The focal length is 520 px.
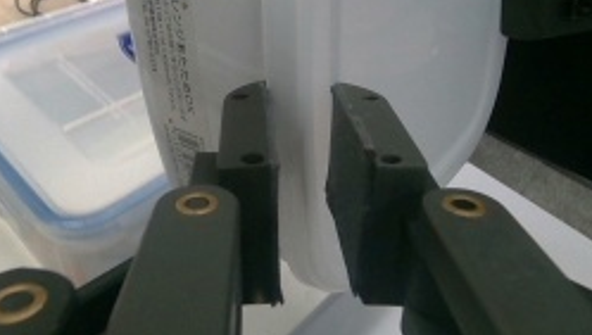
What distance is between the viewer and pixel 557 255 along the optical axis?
543 millimetres

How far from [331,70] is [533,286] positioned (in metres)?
0.073

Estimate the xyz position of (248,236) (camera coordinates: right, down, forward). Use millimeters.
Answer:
(-8, 11, 84)

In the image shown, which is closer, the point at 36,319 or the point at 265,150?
the point at 36,319

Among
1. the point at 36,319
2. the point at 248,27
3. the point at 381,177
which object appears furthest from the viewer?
the point at 248,27

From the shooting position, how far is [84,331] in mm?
64

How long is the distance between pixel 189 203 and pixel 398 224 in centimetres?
3.4

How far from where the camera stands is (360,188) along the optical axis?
0.088 m

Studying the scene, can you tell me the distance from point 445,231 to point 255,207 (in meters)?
0.029

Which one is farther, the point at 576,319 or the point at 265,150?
the point at 265,150

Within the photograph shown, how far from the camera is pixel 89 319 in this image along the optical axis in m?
0.066

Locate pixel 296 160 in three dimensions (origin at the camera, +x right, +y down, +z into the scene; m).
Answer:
(0.000, -0.002, 0.127)

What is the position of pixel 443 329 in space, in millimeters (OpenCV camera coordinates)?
(20, 22, 74)

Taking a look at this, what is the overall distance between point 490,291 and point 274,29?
7.3 centimetres

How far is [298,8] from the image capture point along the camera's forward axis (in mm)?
107

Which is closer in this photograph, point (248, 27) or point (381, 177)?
point (381, 177)

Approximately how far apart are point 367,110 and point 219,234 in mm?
47

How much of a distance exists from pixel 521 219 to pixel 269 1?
52.9cm

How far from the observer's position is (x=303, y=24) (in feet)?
0.359

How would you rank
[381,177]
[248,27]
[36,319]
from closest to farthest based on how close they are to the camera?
[36,319] → [381,177] → [248,27]

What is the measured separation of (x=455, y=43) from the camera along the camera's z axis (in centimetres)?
19.4

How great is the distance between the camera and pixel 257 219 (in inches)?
3.30

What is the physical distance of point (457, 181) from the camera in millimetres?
597
